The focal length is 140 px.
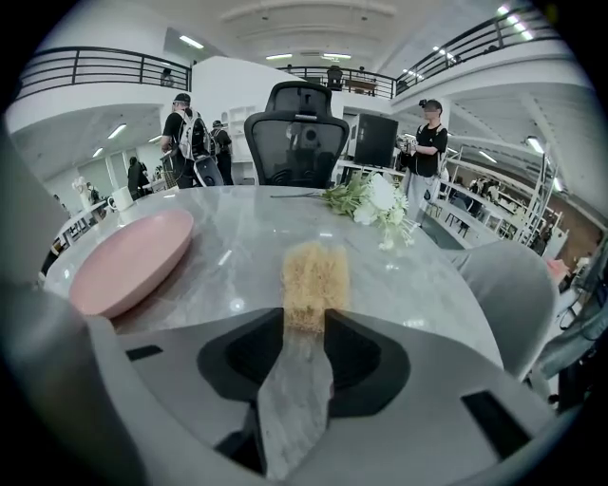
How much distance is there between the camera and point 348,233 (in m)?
0.229

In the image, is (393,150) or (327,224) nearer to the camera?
(327,224)

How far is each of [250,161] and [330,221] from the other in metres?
3.496

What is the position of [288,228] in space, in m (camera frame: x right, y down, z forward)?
(-0.027, -0.018, 0.240)

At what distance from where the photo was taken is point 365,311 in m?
0.117

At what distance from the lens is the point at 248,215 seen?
27.9cm

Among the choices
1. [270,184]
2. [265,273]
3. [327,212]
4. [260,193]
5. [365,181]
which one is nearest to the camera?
[265,273]

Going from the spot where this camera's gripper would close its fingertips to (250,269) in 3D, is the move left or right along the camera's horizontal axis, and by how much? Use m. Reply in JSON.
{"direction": "left", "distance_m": 0.056}

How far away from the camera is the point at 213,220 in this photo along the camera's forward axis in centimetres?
26.4

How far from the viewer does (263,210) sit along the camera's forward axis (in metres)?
0.304

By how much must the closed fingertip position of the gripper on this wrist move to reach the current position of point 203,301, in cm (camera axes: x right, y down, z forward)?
(-9.4, 1.0, 1.4)

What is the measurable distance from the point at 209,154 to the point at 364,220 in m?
1.784

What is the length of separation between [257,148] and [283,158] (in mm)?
131

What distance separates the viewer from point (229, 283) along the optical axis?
0.142 metres

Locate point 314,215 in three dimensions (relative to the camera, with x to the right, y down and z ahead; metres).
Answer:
(0.021, -0.045, 0.279)

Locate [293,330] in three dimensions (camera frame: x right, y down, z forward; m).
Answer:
(-0.009, 0.077, 0.107)

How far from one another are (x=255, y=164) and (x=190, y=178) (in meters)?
1.156

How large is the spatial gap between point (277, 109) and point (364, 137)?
0.948 m

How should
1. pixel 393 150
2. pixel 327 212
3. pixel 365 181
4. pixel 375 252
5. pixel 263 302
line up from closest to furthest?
pixel 263 302
pixel 375 252
pixel 365 181
pixel 327 212
pixel 393 150

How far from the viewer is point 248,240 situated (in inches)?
8.21

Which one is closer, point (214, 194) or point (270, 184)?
point (214, 194)

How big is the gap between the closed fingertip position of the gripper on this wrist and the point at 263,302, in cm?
3.7

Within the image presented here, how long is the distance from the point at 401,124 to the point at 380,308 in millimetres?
5650

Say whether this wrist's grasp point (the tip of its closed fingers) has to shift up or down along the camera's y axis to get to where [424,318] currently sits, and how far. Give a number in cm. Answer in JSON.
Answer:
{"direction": "down", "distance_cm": 2.4}

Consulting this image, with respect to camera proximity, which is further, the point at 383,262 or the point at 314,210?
the point at 314,210

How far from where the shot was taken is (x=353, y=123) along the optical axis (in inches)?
45.30

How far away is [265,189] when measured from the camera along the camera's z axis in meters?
0.446
